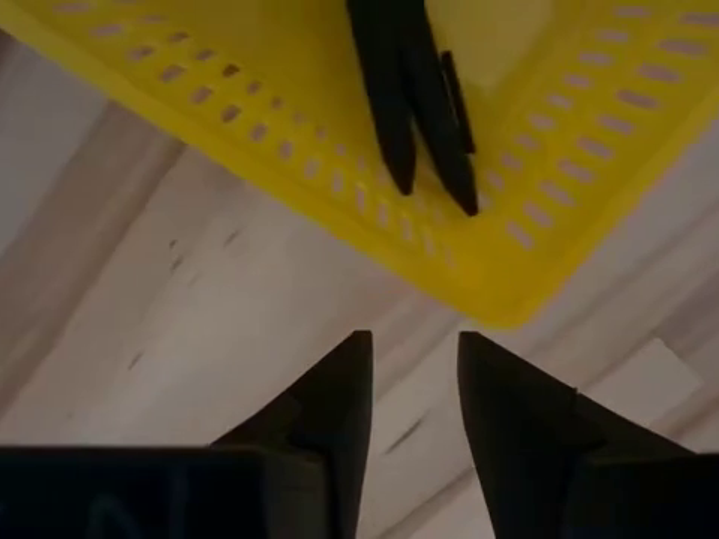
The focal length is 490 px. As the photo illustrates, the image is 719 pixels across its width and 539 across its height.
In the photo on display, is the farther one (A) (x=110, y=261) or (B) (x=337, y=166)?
(A) (x=110, y=261)

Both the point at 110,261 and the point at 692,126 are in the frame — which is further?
the point at 110,261

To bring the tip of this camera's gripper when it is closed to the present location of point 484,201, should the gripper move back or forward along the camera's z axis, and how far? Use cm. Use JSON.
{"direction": "forward", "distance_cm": 2.4}

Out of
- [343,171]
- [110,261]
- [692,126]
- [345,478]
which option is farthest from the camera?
[110,261]

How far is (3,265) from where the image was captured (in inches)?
6.15

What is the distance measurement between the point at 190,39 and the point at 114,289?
8.4 centimetres

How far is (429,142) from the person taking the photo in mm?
134

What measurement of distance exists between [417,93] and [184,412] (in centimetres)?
14.2

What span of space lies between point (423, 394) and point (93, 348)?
12.2 cm

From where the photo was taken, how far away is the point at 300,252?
0.534 ft

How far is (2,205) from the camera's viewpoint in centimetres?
14.8

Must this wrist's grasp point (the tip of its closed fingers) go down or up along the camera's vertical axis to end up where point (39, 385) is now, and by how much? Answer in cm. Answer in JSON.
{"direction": "down", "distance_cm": 2.1}

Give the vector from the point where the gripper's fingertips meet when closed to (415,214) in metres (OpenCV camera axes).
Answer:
(0.001, -0.035, 0.023)

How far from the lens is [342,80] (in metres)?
0.138

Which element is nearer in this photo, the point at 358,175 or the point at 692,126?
the point at 692,126

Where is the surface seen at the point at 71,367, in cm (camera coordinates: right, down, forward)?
(-10.2, 3.5, 17.4)

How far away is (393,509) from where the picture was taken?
22.1 centimetres

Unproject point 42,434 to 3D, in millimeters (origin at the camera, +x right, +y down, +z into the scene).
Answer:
(-119, 62, 185)

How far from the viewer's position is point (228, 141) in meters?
0.096

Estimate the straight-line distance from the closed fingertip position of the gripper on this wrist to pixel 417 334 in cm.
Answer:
7.2

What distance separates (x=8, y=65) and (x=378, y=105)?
0.100 meters

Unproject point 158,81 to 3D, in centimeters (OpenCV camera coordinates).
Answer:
(-3.9, -3.7, 9.7)

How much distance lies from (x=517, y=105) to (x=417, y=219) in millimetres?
47

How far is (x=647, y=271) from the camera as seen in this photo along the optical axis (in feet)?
0.583

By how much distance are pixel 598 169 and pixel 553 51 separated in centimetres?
4.6

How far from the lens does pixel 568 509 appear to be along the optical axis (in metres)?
0.058

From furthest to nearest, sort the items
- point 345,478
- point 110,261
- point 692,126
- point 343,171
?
point 110,261, point 343,171, point 692,126, point 345,478
